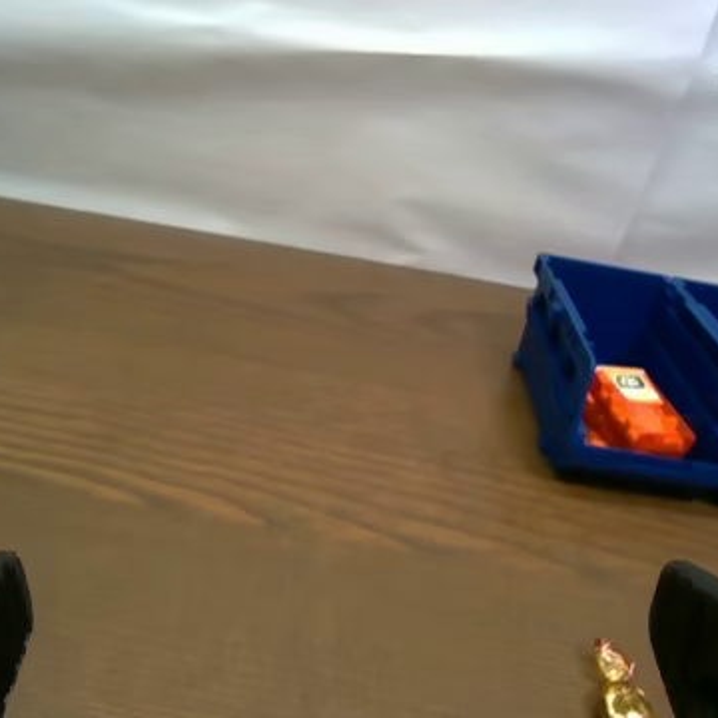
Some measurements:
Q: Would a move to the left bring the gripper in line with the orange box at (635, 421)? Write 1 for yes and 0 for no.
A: 0
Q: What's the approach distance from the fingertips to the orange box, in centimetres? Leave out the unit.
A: 25.5
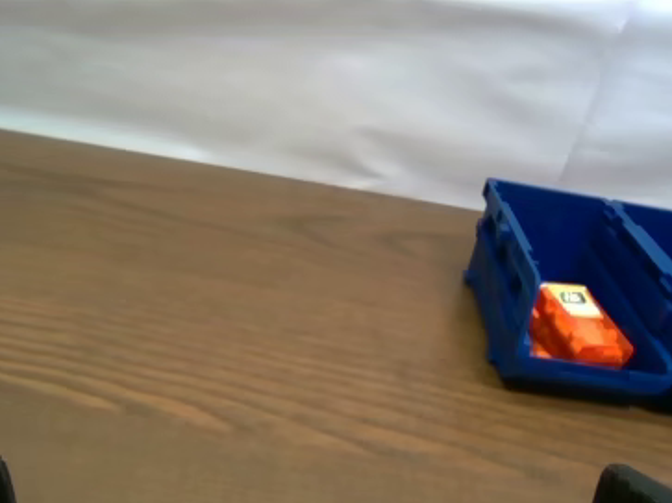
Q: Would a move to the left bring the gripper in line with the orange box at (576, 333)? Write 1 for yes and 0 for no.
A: 0
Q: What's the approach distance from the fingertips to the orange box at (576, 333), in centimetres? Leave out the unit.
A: 25.6
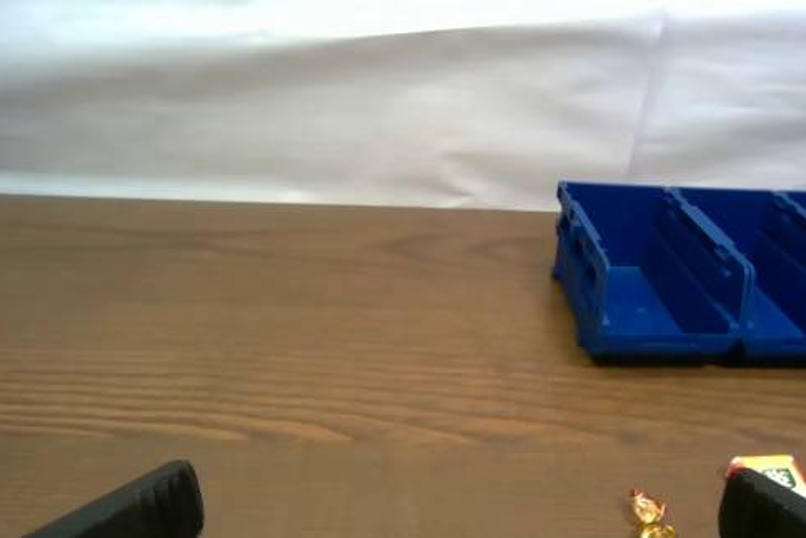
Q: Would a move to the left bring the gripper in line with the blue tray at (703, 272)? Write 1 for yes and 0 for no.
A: 0
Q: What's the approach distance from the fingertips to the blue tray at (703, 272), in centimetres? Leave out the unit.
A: 30.7
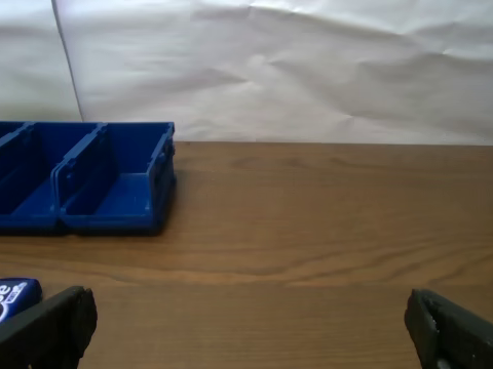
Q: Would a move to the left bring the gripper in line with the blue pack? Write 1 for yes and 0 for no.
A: 1
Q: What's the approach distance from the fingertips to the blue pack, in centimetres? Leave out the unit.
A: 12.3
